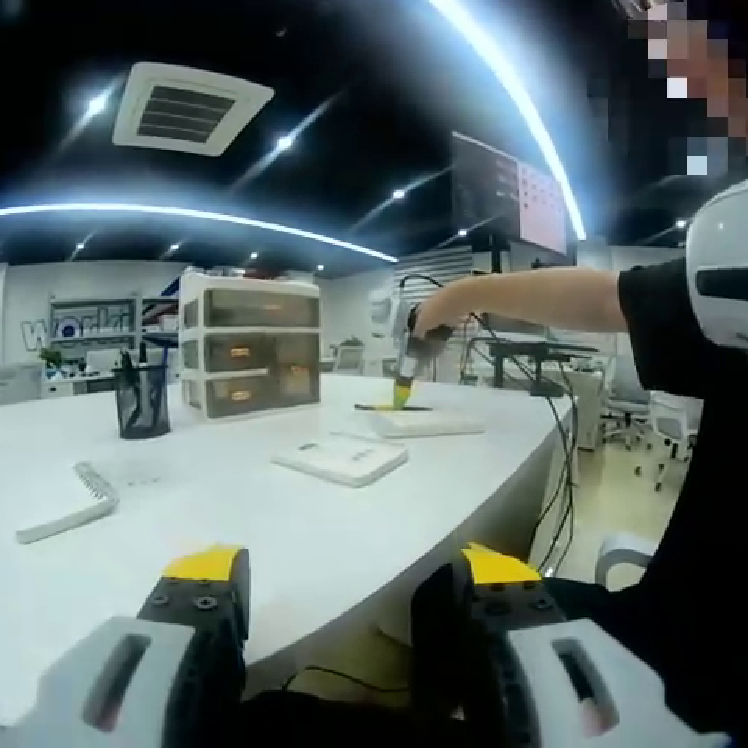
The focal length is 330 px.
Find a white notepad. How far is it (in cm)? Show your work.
Position in the image: (351, 460)
Edge pixels: (287, 450), (395, 468)
Size in the image = √((395 - 287)² + (468 - 450)²) = 109 px
Physical size ≈ 10.4 cm
Distance from the camera = focal length × physical size / size in the image = 330 × 10.4 / 109 = 31.5 cm
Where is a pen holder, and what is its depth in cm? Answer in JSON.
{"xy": [139, 385], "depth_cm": 36.9}
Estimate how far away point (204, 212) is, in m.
3.157
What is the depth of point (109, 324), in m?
3.967
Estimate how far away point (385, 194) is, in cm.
338.1
